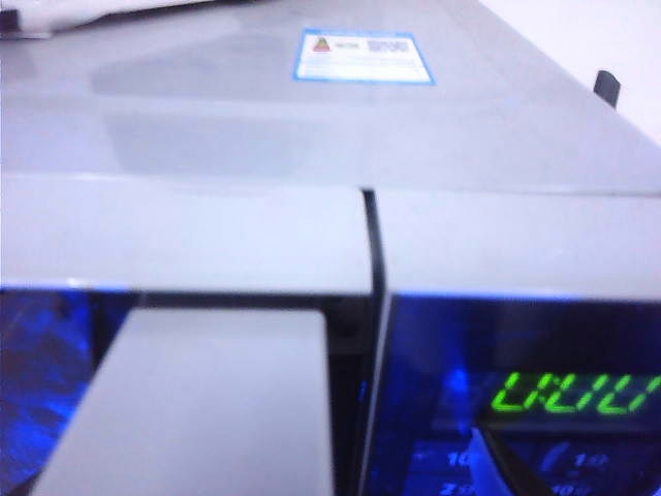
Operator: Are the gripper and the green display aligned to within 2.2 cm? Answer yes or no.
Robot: No
